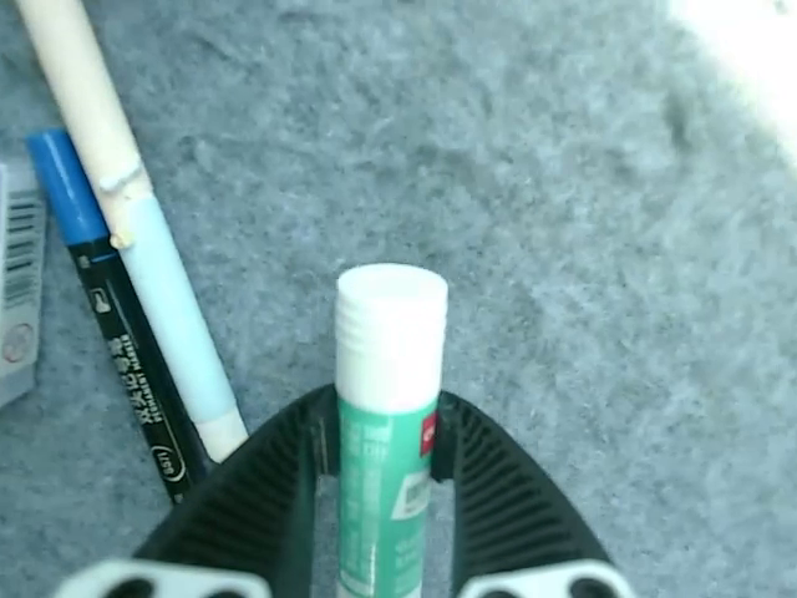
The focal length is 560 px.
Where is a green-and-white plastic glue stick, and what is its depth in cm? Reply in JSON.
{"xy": [389, 336], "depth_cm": 10.8}
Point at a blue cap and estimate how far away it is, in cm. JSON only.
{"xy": [70, 189], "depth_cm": 12.9}
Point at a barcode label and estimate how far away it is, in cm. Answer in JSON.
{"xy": [15, 298], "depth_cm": 13.4}
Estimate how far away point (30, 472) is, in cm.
15.8
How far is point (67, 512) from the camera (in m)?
0.161
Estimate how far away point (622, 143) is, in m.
0.136
